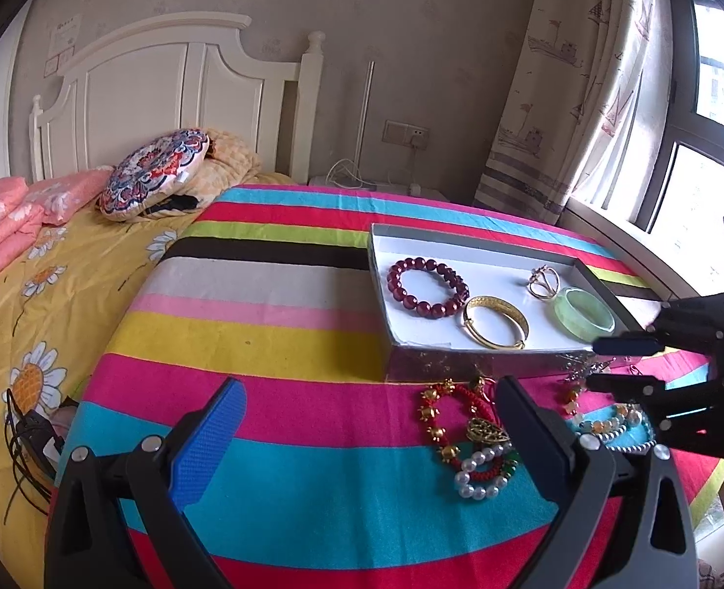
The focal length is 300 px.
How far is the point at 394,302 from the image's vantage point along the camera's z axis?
246 millimetres

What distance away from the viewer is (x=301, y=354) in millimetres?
194

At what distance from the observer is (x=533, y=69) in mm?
656

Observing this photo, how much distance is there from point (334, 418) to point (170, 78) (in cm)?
126.7

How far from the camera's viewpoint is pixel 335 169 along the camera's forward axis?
1.04m

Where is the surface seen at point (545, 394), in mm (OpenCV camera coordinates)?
(135, 74, 185)

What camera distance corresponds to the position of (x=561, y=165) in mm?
672

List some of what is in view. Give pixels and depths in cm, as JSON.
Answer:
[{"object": "striped cloth", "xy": [283, 433], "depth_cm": 14.6}]

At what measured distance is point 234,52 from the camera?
739 millimetres

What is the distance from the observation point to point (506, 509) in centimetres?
11.7

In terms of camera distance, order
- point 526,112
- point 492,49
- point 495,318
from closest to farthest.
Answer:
point 495,318 < point 526,112 < point 492,49

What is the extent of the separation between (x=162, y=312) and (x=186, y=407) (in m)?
0.09

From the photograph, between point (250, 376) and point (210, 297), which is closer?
point (250, 376)

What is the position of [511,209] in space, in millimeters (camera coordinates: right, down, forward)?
(480, -276, 862)

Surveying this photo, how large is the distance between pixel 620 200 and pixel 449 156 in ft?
2.27

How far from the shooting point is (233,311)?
21.6 centimetres

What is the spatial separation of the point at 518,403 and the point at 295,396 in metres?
0.12

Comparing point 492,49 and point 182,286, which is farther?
point 492,49
